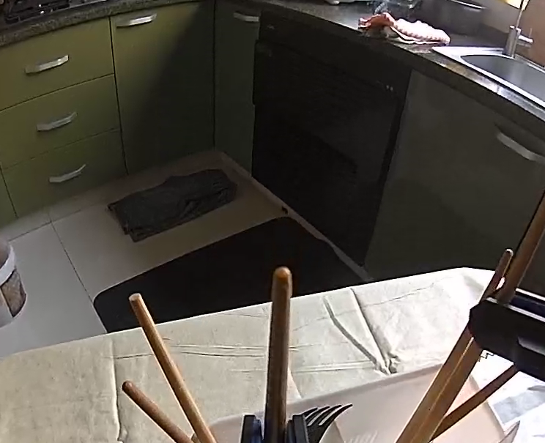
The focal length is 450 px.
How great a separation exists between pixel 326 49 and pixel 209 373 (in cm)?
103.9

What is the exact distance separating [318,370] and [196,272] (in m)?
1.118

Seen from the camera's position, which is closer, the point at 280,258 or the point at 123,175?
the point at 280,258

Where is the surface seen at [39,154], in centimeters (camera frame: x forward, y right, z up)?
(145.9, -82.0, 27.7)

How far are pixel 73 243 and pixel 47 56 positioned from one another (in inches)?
27.30

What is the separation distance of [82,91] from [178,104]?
400 mm

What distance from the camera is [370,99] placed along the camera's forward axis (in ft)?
3.695

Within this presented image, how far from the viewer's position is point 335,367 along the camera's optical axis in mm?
387

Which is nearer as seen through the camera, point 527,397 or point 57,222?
point 527,397

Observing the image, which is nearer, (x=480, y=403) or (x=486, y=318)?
(x=486, y=318)

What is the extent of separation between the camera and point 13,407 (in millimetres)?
329

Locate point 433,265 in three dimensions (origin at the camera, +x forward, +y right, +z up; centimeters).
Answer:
(114.9, 42.8, -10.5)

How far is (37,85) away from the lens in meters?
1.315

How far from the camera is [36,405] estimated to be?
0.335 meters

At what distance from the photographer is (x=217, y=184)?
1836 millimetres

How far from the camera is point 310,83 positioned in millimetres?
1292

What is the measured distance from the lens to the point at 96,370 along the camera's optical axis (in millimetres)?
369

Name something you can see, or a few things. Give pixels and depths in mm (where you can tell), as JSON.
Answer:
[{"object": "sink counter", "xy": [531, 75], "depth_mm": 1092}, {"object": "slanted chopstick", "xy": [531, 247]}, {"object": "pale cloth", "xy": [41, 426], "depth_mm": 319}, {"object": "upright wooden chopstick", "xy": [278, 345]}, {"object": "black fork", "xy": [321, 415], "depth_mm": 198}]
